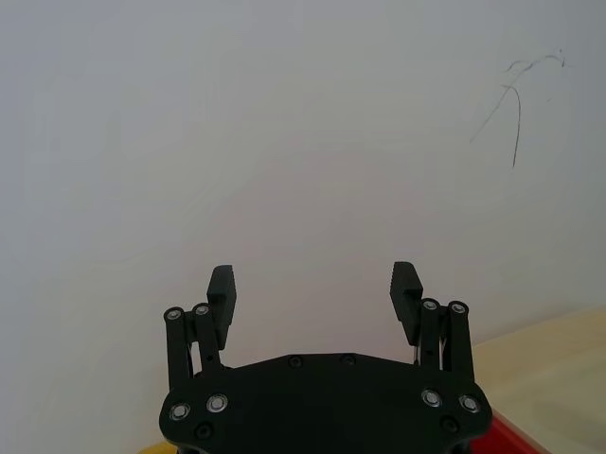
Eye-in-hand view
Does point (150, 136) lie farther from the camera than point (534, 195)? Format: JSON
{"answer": false}

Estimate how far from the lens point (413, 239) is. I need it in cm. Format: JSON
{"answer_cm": 48.6}

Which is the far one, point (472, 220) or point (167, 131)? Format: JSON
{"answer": "point (472, 220)"}

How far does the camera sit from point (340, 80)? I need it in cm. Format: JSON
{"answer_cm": 41.0}

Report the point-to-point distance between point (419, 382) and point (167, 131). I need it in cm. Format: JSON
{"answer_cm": 33.7}

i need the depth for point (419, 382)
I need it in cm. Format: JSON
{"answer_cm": 11.1}

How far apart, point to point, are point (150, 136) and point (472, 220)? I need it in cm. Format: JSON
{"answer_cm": 41.5}

